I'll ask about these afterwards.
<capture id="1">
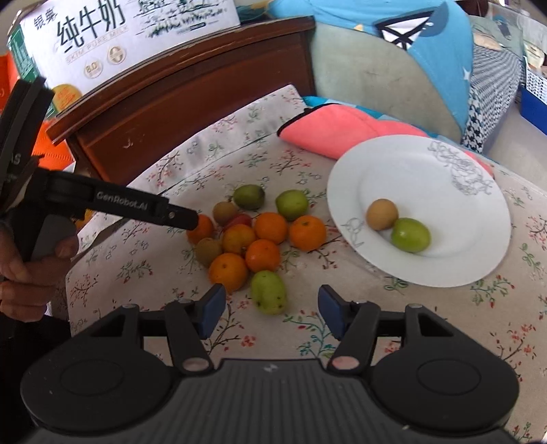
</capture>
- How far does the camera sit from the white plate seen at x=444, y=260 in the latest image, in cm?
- Looks like 18.0 centimetres.
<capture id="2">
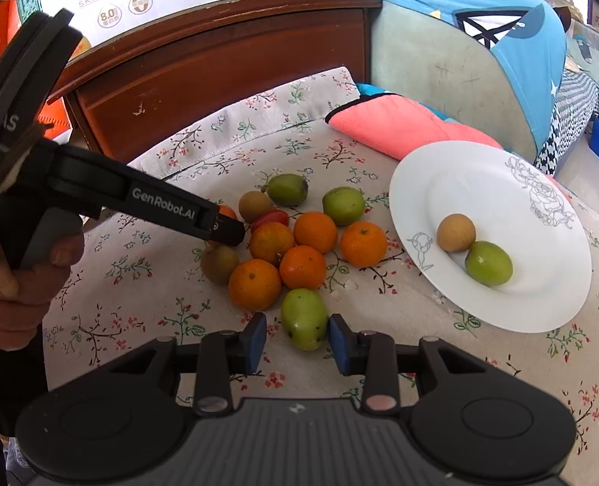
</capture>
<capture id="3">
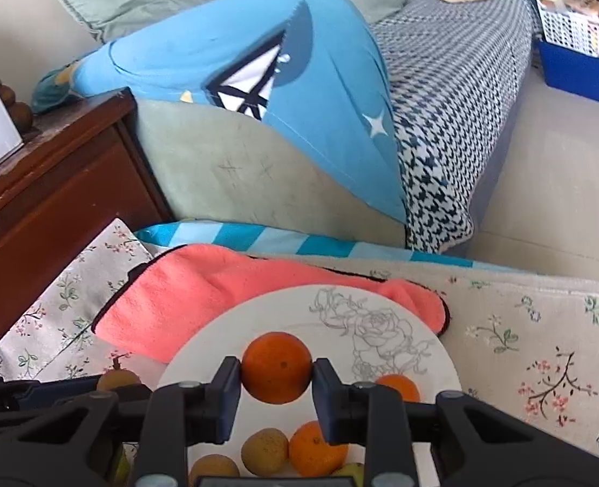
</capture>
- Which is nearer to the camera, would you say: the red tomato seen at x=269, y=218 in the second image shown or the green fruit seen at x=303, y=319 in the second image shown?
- The nearer one is the green fruit.
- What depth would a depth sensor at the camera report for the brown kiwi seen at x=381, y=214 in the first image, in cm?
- The camera is 20.4 centimetres from the brown kiwi seen at x=381, y=214 in the first image.
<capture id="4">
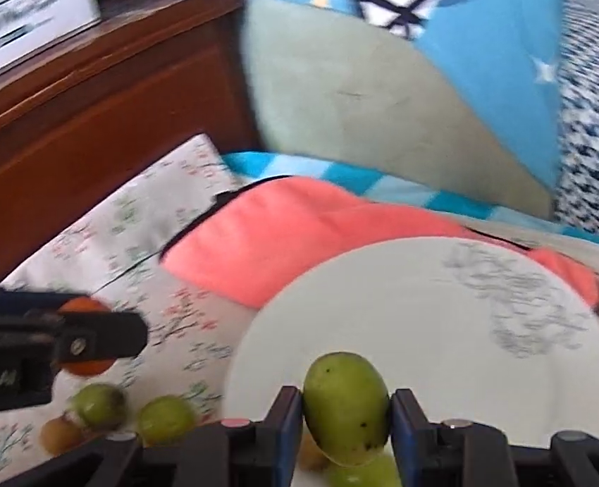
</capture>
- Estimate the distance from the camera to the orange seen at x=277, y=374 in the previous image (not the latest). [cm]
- Its depth is about 13.3 centimetres.
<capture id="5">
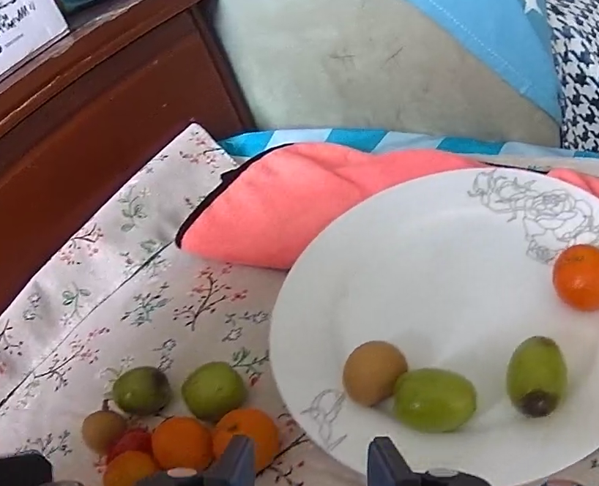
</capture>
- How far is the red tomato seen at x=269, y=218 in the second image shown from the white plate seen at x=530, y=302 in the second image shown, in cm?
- Roughly 20.6 centimetres.
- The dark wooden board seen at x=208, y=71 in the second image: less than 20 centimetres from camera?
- no
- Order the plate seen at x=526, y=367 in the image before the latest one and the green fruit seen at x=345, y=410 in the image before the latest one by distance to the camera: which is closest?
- Looks like the green fruit.
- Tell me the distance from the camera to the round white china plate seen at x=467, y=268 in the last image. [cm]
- Roughly 29.2 centimetres.
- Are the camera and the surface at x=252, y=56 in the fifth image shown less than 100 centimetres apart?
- yes
